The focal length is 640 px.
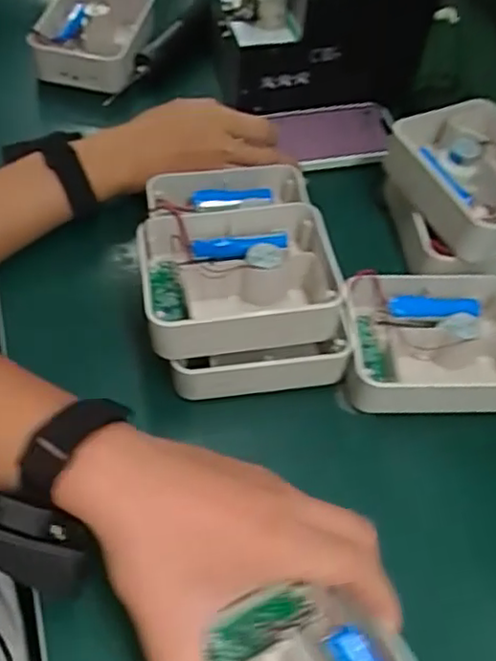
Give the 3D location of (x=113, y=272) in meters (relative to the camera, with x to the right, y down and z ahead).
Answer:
(-0.118, -0.051, 0.562)

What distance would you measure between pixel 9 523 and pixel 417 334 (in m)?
0.30

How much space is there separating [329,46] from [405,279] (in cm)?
24.9

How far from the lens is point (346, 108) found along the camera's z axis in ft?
2.12

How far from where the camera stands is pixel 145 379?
63.4cm

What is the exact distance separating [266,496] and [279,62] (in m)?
0.43

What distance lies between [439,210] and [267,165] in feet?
0.48

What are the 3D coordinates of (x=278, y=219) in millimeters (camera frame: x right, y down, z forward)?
(21, -79, 461)

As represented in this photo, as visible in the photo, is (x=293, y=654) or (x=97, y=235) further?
(x=97, y=235)

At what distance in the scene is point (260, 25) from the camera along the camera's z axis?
60.5cm

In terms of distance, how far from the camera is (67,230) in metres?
0.54

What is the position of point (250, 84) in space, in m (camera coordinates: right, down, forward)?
(0.002, -0.231, 0.615)

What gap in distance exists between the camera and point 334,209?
600 mm

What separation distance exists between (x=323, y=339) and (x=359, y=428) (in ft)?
0.51

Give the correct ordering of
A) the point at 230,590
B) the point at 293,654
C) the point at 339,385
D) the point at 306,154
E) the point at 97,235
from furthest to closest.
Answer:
the point at 306,154
the point at 97,235
the point at 339,385
the point at 293,654
the point at 230,590

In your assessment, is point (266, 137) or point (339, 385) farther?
point (266, 137)

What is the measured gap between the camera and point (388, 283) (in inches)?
19.53

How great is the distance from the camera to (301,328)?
1.382ft

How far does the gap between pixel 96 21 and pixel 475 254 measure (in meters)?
0.45

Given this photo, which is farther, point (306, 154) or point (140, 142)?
point (306, 154)

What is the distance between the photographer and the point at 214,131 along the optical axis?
543 millimetres

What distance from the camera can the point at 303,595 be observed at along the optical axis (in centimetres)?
36.0

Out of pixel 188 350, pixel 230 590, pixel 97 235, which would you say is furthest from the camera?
pixel 97 235
